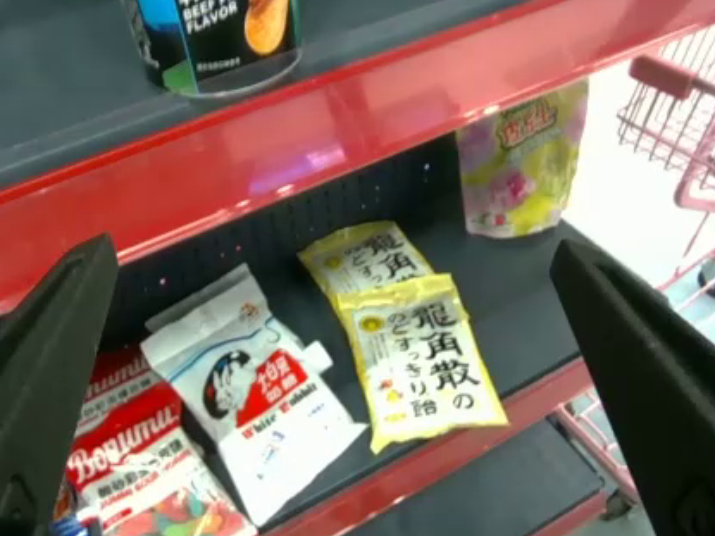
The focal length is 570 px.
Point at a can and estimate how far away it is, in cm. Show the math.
Pixel: (211, 11)
Opposite edges: (131, 29), (298, 29)
Apparent size = 298 − 131 = 167 px
Physical size ≈ 6.2 cm
Depth = focal length × physical size ÷ apparent size = 570 × 6.2 ÷ 167 = 21.2 cm
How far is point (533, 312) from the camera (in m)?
0.640
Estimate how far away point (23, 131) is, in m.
0.217
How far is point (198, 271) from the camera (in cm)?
67.1
